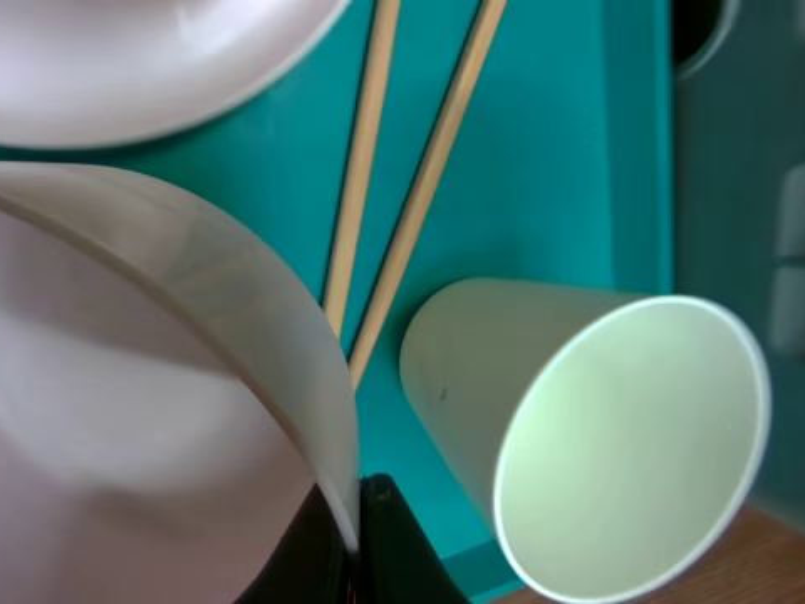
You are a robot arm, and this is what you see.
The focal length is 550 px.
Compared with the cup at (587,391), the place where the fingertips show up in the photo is lower.
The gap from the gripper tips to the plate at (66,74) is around 13.1 centimeters.
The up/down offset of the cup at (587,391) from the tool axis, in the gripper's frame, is 3.3 centimeters down.
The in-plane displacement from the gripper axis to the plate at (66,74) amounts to 7.7 centimeters to the left and 6.4 centimeters up.
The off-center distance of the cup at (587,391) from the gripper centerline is 7.7 centimeters to the right.
